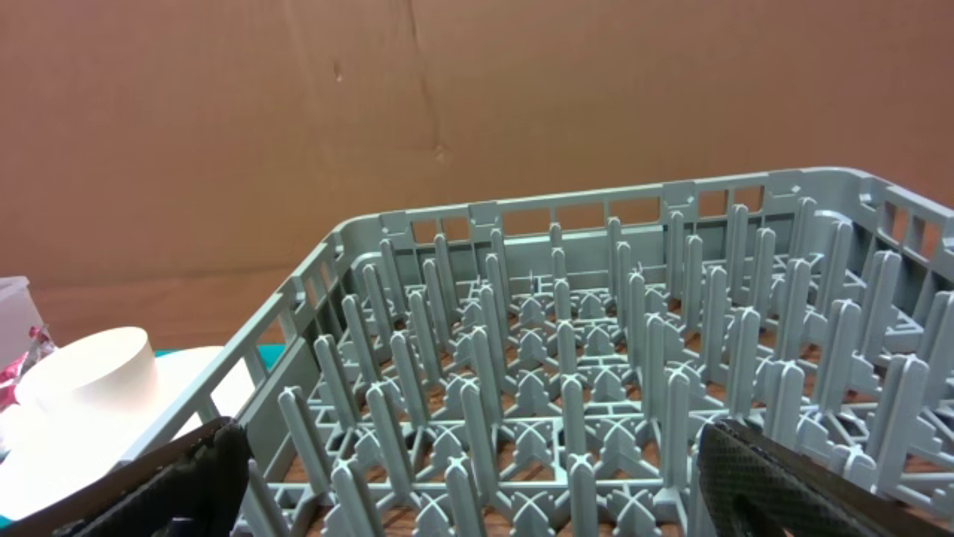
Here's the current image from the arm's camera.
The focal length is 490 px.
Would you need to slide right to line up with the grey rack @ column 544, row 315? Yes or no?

yes

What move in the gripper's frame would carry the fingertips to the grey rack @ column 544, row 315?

right: 2.5 inches / down: 5.9 inches / forward: 12.0 inches

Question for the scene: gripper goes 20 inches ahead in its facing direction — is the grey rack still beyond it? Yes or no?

no

